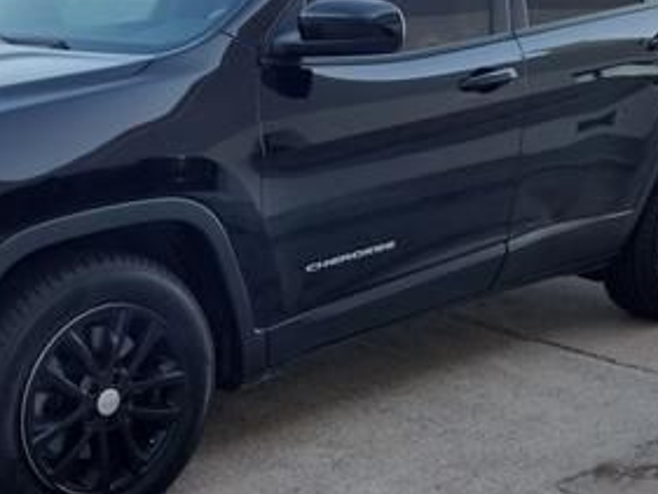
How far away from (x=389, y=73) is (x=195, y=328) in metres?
1.04

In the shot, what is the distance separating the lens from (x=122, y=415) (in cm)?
307

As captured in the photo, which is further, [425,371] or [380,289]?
[425,371]

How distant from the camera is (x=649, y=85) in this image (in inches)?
185

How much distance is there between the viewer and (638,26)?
464cm

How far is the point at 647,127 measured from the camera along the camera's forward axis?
15.5ft

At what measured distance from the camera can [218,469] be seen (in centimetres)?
357

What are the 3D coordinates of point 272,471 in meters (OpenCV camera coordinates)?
(-0.17, 0.69, 3.58)

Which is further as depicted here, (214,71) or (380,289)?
(380,289)

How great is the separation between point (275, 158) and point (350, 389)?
1.26 m

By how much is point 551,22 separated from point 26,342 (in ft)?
7.67

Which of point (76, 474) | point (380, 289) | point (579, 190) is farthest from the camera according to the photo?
point (579, 190)

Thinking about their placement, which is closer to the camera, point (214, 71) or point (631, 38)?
point (214, 71)

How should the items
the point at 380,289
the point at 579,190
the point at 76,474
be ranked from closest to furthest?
1. the point at 76,474
2. the point at 380,289
3. the point at 579,190

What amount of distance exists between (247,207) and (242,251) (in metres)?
0.12

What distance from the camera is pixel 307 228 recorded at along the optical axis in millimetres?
3446

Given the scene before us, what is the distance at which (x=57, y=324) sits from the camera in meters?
2.87

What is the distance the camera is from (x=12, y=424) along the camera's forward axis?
9.27 feet

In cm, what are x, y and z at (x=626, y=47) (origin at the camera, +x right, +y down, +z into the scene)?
(109, -74, 456)

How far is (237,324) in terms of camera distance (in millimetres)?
3336

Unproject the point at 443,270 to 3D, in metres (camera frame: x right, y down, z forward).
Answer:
(0.37, 0.08, 3.99)

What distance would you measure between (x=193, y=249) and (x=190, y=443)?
550 millimetres

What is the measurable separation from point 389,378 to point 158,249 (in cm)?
147
